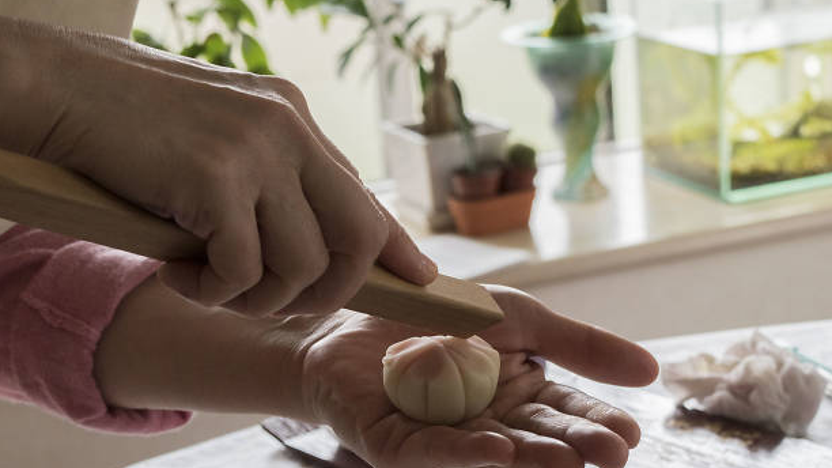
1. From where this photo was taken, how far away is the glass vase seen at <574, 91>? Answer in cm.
~161.6 centimeters
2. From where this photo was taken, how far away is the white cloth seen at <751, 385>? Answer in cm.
~98.8 centimeters
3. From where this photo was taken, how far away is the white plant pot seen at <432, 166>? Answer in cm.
~158.5 centimeters
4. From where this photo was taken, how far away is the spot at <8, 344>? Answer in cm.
~94.3 centimeters
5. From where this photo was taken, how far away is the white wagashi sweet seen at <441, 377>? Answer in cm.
~86.4 centimeters
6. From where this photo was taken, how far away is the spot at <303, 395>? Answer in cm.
~88.6 centimeters
